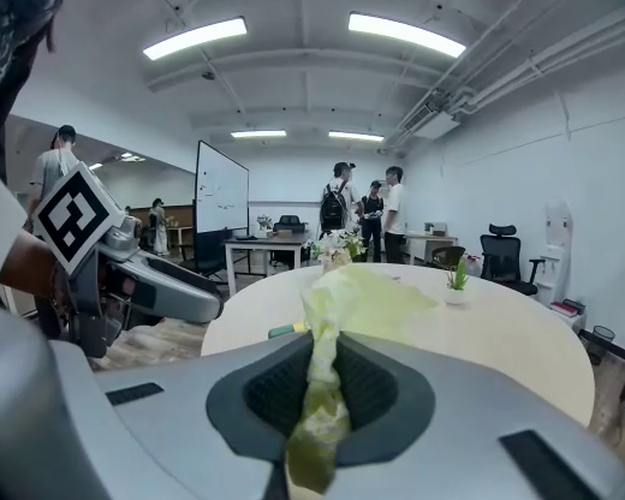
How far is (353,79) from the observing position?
8.181ft

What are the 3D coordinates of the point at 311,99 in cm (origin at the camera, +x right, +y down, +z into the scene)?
(-5.6, -318.9, 316.6)

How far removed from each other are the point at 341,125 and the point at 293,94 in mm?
1486

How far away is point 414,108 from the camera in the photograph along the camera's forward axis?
8.215ft

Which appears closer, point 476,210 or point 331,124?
point 476,210

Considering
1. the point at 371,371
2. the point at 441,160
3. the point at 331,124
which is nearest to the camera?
the point at 371,371

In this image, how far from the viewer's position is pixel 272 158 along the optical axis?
4762 mm

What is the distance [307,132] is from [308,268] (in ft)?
15.539

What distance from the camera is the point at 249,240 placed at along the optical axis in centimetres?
186.2

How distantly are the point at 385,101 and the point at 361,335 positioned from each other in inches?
175.29

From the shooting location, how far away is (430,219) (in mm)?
3714

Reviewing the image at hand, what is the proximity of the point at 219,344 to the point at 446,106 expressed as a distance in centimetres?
410.9

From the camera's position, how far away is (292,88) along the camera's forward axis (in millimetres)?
2856

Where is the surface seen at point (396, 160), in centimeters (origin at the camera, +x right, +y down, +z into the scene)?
(250.1, -270.2, 479.7)

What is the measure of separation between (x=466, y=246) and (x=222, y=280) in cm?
414.8

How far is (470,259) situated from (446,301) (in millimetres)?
2735

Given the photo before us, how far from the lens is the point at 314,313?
10.3 centimetres

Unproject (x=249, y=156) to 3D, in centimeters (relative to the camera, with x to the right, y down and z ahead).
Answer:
(-184.5, -266.0, 475.9)

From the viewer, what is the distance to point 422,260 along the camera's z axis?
11.731ft

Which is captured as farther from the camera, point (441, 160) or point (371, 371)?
point (441, 160)

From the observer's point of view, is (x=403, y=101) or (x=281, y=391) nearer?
(x=281, y=391)

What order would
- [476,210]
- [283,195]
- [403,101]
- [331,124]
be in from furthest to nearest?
[283,195] > [331,124] > [403,101] > [476,210]

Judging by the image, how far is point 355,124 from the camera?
3.917 meters
